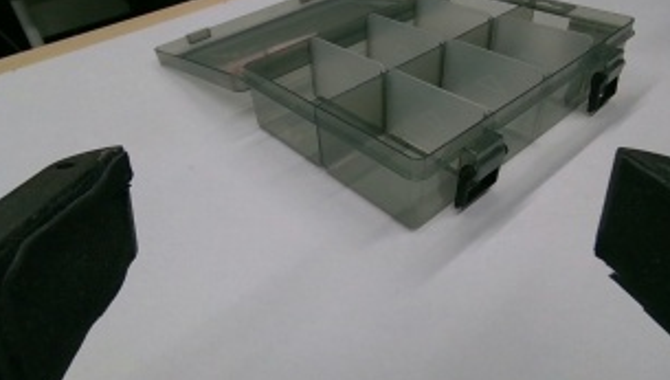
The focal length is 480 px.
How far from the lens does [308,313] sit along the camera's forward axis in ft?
0.61

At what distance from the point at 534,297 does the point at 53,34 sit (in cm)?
171.1

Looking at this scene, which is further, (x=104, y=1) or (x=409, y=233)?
(x=104, y=1)

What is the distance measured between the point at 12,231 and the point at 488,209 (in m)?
0.20

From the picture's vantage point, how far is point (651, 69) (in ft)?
1.03

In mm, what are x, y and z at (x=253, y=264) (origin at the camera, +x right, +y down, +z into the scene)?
(-35, 32, 207)

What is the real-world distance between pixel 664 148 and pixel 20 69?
0.46 meters

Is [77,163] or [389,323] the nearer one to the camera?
[77,163]

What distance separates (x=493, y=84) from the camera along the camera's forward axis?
0.847ft

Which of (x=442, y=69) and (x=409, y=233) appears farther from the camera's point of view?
(x=442, y=69)

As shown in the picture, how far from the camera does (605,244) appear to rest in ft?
0.29

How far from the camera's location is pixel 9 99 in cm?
33.8

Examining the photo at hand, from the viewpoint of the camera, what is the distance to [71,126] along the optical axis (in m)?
0.30

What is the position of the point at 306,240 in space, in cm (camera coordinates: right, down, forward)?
(-1.3, 2.2, 21.6)

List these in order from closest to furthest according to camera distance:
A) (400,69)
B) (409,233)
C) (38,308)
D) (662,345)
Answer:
(38,308) < (662,345) < (409,233) < (400,69)

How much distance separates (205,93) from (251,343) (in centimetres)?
20.3

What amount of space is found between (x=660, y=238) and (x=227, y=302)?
154mm

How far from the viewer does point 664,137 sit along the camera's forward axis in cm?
25.6

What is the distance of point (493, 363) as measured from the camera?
167mm

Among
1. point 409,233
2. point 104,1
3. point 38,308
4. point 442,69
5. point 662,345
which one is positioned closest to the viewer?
point 38,308

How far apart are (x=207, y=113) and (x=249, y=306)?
158 millimetres

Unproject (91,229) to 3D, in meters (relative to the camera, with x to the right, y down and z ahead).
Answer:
(-0.040, 0.006, 0.077)

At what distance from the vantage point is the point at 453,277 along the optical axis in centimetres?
19.5
